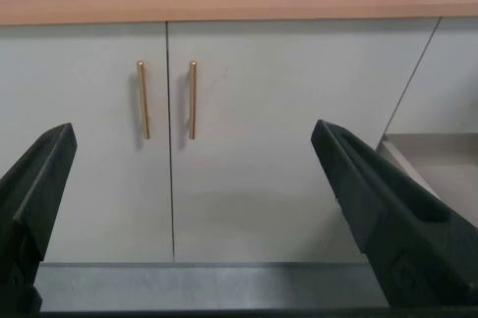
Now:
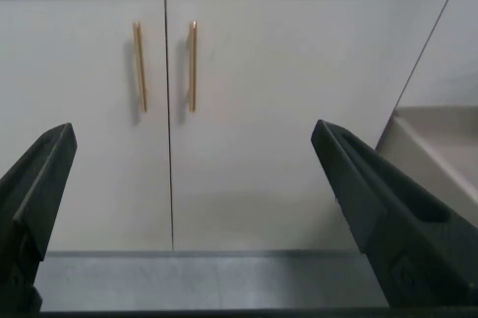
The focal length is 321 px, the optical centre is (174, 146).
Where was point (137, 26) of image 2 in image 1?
[140, 65]
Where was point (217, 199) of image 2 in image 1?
[216, 216]
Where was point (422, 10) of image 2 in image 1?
[406, 49]
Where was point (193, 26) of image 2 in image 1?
[193, 64]
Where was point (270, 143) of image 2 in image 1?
[266, 166]
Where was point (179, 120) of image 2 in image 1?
[180, 144]
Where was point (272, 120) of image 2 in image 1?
[268, 145]
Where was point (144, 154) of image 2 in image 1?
[146, 175]
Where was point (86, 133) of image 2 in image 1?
[91, 157]
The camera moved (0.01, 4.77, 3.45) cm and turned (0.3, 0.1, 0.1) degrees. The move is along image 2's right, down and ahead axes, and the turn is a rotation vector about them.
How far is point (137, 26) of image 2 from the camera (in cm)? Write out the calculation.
In image 1: (140, 65)
Lens distortion: small
With the camera's turn undone = (140, 65) rotated by (-0.3, -0.1, -0.1) degrees = (139, 67)
Disparity in y = 67 - 26 = 41 px
Pixels from centre = 67 - 146 = -79 px
Depth = (focal length · move down - pixels from centre · move ahead) / disparity = (321 · 4.77 - (-79) · 3.45) / 41 = (1531.17 - (-272.55)) / 41 = 1803.72 / 41 = 44.0 cm
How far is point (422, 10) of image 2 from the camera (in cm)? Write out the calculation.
In image 1: (406, 49)
Lens distortion: small
With the camera's turn undone = (406, 49) rotated by (-0.3, -0.1, -0.1) degrees = (405, 51)
Disparity in y = 51 - 10 = 41 px
Pixels from centre = 51 - 146 = -95 px
Depth = (focal length · move down - pixels from centre · move ahead) / disparity = (321 · 4.77 - (-95) · 3.45) / 41 = (1531.17 - (-327.75)) / 41 = 1858.92 / 41 = 45.3 cm
